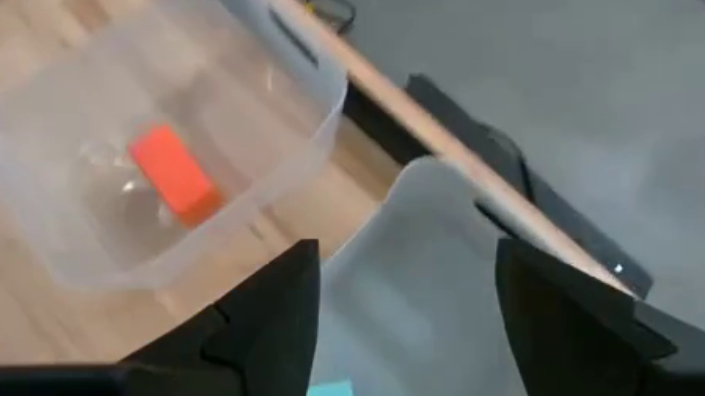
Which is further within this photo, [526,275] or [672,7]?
[672,7]

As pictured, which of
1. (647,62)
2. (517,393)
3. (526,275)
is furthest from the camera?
(647,62)

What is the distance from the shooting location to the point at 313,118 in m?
0.393

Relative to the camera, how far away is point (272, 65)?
0.408m

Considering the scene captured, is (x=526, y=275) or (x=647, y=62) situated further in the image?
(x=647, y=62)

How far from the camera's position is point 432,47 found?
56.03 inches

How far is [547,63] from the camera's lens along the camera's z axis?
4.602 ft

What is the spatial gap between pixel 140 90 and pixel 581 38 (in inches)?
54.15

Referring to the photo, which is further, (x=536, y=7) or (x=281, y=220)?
(x=536, y=7)

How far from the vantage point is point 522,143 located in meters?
1.328

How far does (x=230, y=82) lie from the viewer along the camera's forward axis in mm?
403

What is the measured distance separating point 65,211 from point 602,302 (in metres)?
0.383

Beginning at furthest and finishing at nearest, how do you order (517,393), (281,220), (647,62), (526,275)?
(647,62), (281,220), (517,393), (526,275)

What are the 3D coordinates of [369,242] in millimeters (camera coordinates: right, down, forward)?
(12, 30, 352)

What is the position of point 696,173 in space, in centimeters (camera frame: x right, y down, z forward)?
(89.9, -6.4, 129.6)

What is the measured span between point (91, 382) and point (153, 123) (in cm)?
38.5

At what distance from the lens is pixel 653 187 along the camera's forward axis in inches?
50.57

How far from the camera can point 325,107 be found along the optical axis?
1.237 feet

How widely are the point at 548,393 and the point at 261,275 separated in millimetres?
51

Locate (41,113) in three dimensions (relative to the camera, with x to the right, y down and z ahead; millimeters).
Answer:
(-238, -65, 391)

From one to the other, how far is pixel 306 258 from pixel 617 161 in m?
1.407

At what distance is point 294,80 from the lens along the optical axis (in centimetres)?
39.9

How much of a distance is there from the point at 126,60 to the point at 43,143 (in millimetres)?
89
